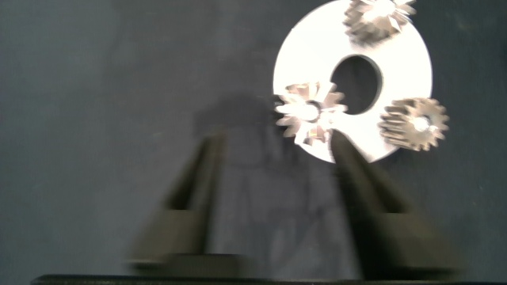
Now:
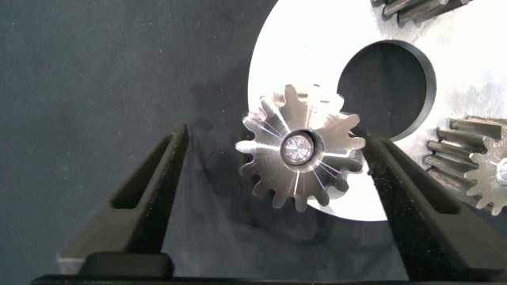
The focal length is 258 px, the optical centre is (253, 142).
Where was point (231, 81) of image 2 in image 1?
[267, 78]
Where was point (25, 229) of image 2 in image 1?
[133, 172]
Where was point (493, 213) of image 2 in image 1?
[417, 149]
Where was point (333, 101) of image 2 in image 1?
[328, 86]
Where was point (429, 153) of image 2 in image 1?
[382, 120]
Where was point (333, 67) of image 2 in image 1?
[326, 70]
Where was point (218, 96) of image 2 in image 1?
[258, 87]
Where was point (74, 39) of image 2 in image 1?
[174, 52]
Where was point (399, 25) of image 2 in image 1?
[363, 47]
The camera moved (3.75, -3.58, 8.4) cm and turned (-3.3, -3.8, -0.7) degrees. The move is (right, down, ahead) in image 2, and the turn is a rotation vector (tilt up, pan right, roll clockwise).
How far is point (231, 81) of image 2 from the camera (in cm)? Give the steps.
Match in image 1: (267, 78)
Lens distortion: small
Without the rotation = (267, 78) rotated by (3.3, 3.8, 0.7) degrees = (286, 62)
Shift in x = 286 − 231 = 55 px
Pixels from centre = 286 − 253 = 33 px
Depth = (focal length × move right − pixels from centre × move ahead) / shift = (258 × 3.75 − 33 × 8.4) / 55 = (967.5 − 277.2) / 55 = 690.3 / 55 = 12.6 cm
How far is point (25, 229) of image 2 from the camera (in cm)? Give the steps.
Match in image 1: (133, 172)
Lens distortion: small
Without the rotation = (133, 172) rotated by (3.3, 3.8, 0.7) degrees = (153, 155)
Shift in x = 153 − 25 = 128 px
Pixels from centre = 153 − 253 = -100 px
Depth = (focal length × move right − pixels from centre × move ahead) / shift = (258 × 3.75 − (-100) × 8.4) / 128 = (967.5 − (-840)) / 128 = 1807.5 / 128 = 14.1 cm
